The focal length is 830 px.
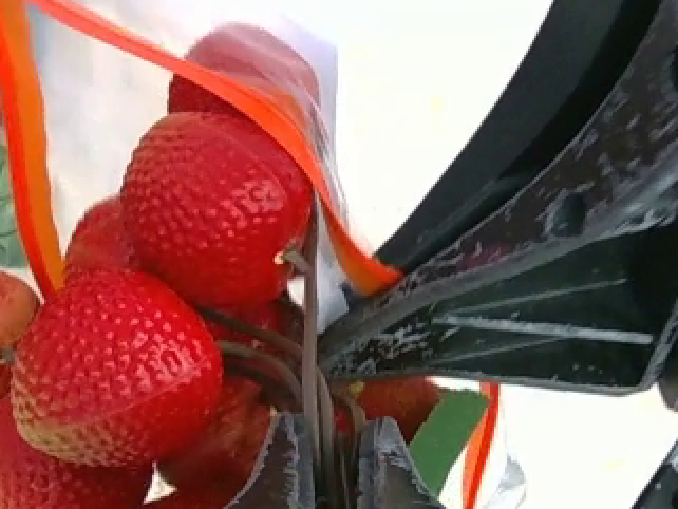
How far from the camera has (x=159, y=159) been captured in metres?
0.152

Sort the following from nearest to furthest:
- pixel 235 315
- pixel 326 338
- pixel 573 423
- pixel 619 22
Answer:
pixel 619 22
pixel 235 315
pixel 326 338
pixel 573 423

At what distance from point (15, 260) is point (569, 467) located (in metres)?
0.307

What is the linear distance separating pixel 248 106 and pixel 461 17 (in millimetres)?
437

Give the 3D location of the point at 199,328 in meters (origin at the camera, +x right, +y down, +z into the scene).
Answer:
(-0.025, 0.013, 0.147)

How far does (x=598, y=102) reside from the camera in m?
0.150

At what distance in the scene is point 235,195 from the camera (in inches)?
5.85

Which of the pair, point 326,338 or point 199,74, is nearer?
point 199,74

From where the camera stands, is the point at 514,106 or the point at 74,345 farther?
the point at 514,106

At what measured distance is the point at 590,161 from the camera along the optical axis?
14.2 cm

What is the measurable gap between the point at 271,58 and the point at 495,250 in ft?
0.198

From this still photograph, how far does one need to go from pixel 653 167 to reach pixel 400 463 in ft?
0.199

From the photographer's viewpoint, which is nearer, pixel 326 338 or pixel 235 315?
pixel 235 315

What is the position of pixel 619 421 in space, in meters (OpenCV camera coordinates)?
(0.163, 0.097, 0.471)

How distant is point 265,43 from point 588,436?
0.355 meters

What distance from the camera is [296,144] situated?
15.6cm

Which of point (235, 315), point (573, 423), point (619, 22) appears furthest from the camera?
point (573, 423)

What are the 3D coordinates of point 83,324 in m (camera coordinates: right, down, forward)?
(-0.043, 0.012, 0.140)

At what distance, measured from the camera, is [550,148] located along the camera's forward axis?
15.7 centimetres

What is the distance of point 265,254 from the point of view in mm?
153

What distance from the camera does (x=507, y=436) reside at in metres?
0.441

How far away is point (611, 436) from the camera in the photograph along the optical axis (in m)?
0.465

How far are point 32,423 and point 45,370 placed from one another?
10mm
